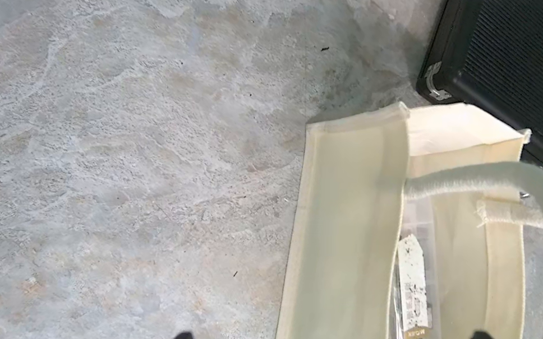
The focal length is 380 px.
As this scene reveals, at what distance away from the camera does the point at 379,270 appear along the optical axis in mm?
237

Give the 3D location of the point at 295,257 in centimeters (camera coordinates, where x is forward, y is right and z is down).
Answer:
(36.3, 2.5, 7.6)

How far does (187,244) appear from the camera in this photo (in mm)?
347

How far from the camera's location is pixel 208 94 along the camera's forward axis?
14.10 inches

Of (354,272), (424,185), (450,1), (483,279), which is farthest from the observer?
(450,1)

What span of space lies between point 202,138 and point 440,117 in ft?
0.68

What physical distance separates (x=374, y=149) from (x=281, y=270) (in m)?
0.16

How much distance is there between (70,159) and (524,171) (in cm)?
31.9

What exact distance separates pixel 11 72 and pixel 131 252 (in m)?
0.16

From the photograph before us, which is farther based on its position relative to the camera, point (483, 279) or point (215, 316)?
point (215, 316)

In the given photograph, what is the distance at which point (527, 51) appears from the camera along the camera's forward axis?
1.293 ft

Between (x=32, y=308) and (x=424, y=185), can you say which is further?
(x=32, y=308)

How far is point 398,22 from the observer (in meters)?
0.42

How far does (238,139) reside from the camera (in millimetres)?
363

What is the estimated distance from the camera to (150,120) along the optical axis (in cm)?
34.4

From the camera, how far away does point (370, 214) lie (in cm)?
25.5

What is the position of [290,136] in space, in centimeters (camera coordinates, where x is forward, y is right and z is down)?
(37.6, 2.1, -3.1)

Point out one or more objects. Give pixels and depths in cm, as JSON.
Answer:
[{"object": "briefcase", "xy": [534, 66], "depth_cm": 39.6}]
